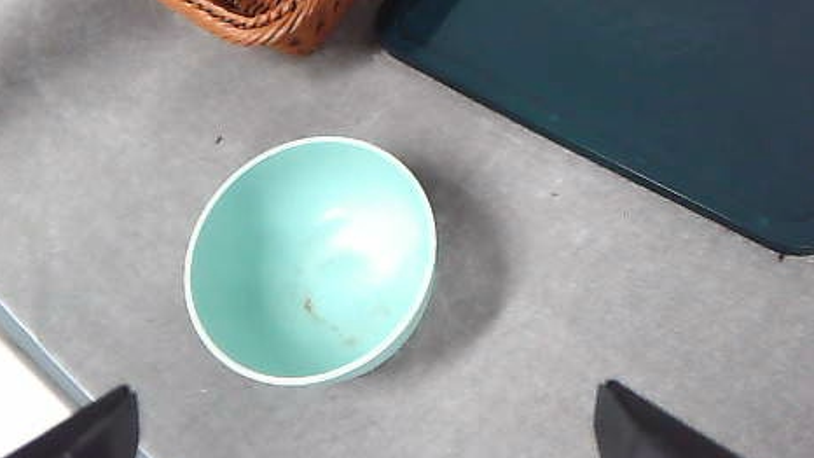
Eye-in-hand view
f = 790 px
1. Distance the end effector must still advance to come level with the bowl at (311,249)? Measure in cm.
Roughly 27.3 cm
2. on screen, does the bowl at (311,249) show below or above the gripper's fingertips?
Above
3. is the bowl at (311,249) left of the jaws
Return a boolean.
True
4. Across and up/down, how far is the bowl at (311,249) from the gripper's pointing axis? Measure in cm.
2.9 cm left, then 9.1 cm down
